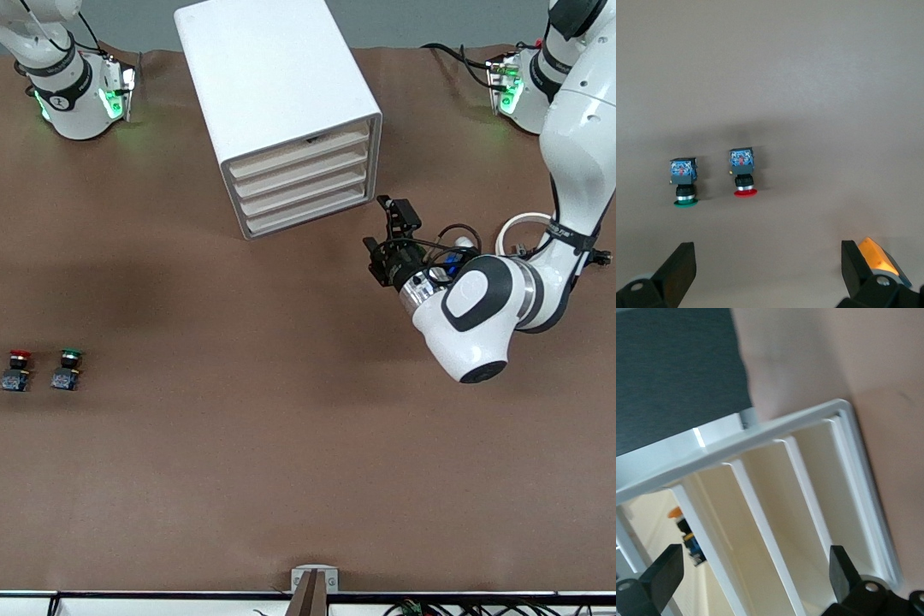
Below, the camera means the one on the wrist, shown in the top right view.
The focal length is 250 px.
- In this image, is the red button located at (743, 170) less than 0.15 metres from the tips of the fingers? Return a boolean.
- False
